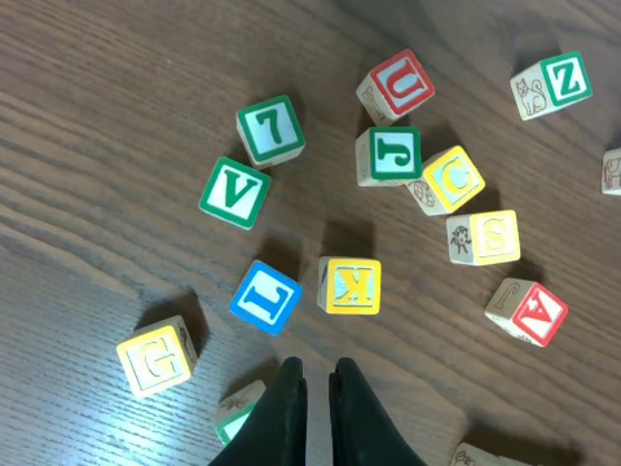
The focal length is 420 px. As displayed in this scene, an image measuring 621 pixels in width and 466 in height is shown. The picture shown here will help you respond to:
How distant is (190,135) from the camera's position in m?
0.25

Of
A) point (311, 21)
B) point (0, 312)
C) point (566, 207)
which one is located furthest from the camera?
point (566, 207)

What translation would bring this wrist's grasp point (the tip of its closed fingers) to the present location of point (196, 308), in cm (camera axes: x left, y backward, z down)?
(6.7, -15.1, 1.0)

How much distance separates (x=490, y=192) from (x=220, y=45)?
0.19 metres

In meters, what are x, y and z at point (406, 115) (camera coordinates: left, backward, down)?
(-0.062, -0.268, -0.075)

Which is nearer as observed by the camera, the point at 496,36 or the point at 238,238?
the point at 238,238

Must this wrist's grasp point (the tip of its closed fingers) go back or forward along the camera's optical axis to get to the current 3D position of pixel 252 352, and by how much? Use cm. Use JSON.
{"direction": "forward", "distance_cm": 15.6}

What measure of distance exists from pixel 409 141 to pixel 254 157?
0.09 m

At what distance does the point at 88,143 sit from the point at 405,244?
0.20m

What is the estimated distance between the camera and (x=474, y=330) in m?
0.27

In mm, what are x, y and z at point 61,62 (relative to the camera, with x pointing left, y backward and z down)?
(141, -237, -96)

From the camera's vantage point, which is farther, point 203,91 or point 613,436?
point 613,436

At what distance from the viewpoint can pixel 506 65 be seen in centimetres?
27.9

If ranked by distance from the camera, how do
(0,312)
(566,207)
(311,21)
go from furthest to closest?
(566,207) > (311,21) > (0,312)

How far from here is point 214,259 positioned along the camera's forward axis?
249 millimetres

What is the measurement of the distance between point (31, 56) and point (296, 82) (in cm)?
15.0

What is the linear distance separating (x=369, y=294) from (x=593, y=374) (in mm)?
184

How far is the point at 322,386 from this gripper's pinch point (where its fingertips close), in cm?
17.3

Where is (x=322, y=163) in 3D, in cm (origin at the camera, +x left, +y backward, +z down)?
(-0.8, -25.9, -4.3)

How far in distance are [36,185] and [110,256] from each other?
5.6 cm

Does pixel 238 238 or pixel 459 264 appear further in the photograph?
pixel 459 264

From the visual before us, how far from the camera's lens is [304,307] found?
0.26 meters

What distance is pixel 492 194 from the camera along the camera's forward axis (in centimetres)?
27.6

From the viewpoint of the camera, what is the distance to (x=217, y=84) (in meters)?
0.25

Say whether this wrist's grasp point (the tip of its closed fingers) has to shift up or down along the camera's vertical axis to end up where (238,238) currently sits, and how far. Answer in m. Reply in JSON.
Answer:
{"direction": "up", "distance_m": 0.030}

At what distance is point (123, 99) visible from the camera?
242mm

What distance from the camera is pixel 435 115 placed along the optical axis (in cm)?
27.1
